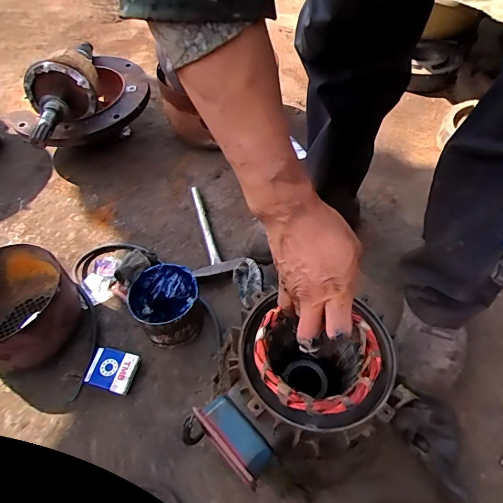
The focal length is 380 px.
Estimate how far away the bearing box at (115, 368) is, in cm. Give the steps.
Endpoints: (90, 364), (133, 378)
True span: about 8.0 cm
Span in pixels = sqrt((133 - 90)^2 + (378 - 364)^2) = 45 px
Distance = focal length * true span / span in pixels = 380 * 8.0 / 45 = 67.6 cm
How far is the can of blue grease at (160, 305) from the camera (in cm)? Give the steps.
Endpoints: (165, 263), (165, 347)
True span: about 15.5 cm
Span in pixels = 347 - 263 = 84 px
Distance = focal length * true span / span in pixels = 380 * 15.5 / 84 = 70.1 cm
